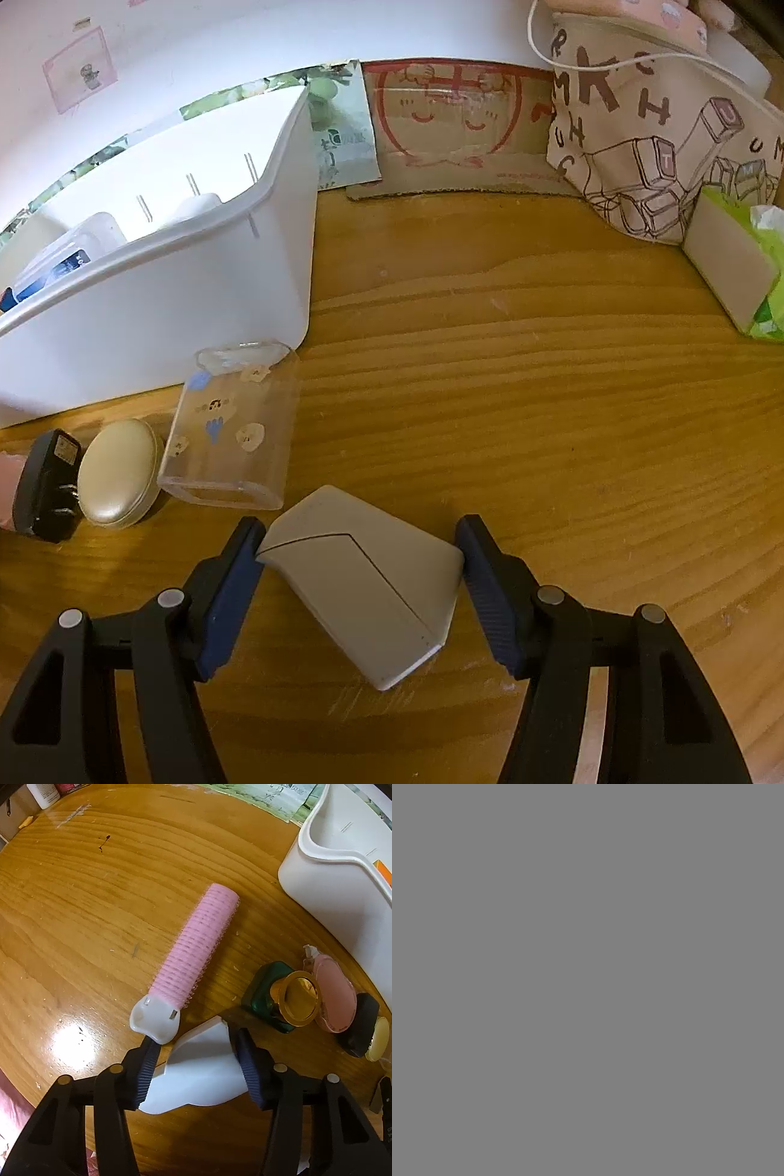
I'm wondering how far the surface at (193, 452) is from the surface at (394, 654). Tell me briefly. Best guess: 4 in.
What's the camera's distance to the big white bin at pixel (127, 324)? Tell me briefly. Depth: 5 in.
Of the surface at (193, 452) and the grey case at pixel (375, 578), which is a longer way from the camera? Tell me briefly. The more distant is the surface at (193, 452).
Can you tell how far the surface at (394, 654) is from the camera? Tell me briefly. Approximately 3 in.
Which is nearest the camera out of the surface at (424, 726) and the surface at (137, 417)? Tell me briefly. The surface at (424, 726), it seems.
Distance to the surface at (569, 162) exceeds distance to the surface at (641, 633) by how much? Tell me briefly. Just about 8 in.
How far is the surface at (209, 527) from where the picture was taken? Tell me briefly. Roughly 5 in from the viewpoint.
